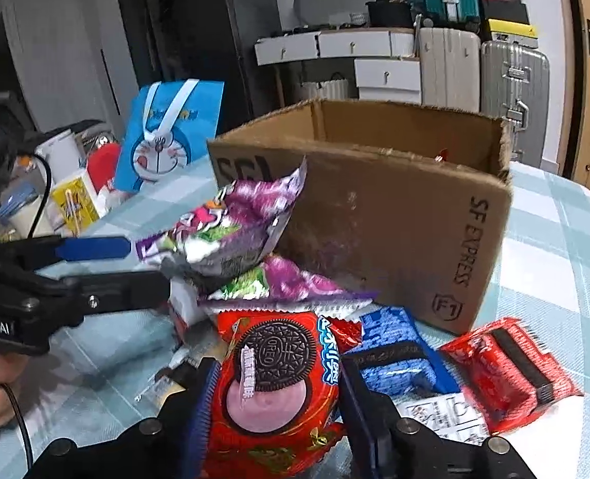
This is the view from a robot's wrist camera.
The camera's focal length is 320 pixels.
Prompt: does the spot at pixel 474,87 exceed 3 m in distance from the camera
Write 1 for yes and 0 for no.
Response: 0

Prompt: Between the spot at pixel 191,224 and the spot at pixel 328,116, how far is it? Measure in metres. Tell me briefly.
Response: Just about 0.253 m.

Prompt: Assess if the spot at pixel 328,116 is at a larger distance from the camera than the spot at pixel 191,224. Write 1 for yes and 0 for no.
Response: 1

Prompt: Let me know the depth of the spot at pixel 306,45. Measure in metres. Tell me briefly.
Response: Depth: 1.773 m.

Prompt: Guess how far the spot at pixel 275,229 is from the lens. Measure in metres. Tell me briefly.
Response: 0.169 m from the camera.

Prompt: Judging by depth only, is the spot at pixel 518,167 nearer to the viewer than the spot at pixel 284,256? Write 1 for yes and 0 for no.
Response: 0

